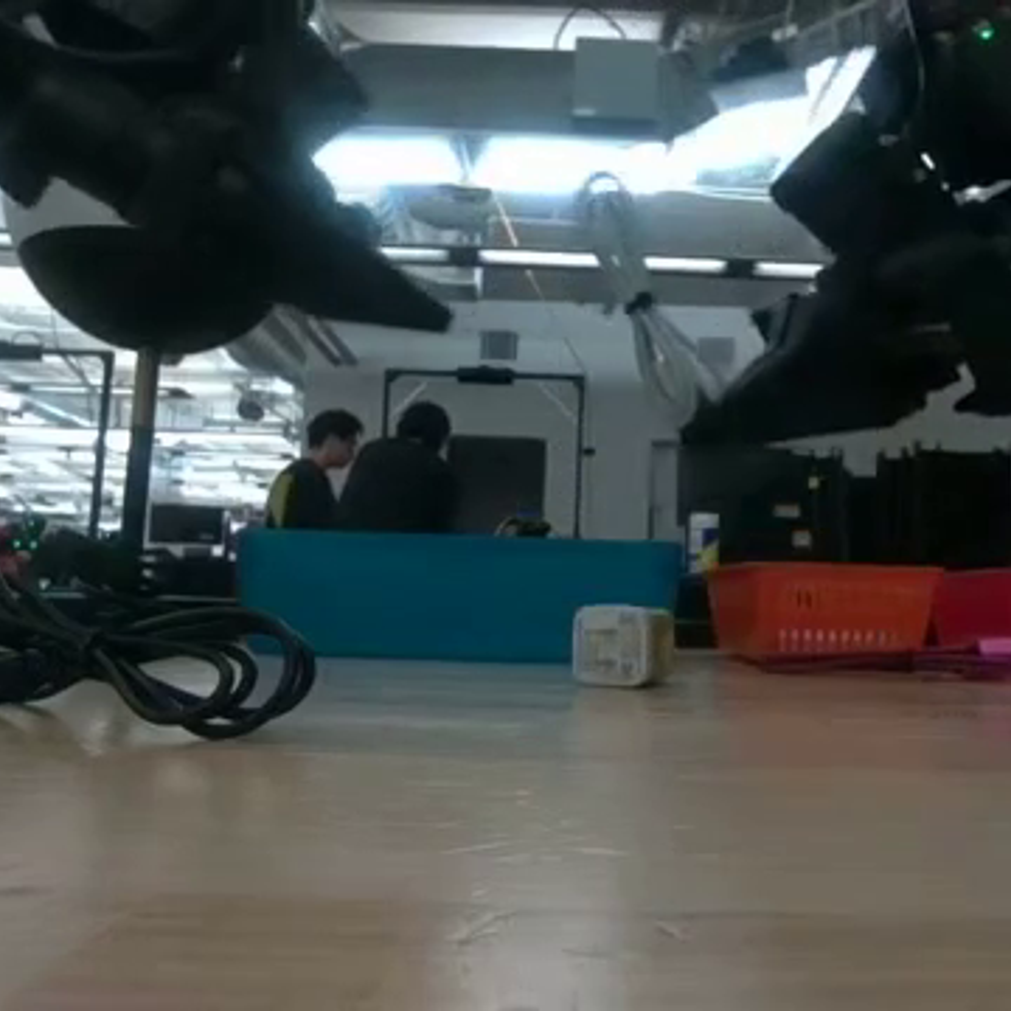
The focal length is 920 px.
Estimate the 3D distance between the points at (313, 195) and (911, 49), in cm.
25.8
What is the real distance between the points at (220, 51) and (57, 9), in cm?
6.7
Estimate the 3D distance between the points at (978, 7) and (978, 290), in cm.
16.3
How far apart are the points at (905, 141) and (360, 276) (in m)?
0.222
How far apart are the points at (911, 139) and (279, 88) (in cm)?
25.8
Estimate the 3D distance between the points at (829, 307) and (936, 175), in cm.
5.9
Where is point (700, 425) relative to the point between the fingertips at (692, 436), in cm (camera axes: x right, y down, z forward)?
0.3, -0.4, -0.5
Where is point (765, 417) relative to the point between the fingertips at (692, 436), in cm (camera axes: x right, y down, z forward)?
2.8, -0.7, -0.9
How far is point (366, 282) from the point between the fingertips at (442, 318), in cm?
3.8
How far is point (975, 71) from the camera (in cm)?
37.2
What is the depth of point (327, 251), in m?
0.395
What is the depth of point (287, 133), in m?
0.407
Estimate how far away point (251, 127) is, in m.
0.333
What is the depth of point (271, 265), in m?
0.380
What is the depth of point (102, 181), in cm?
40.5
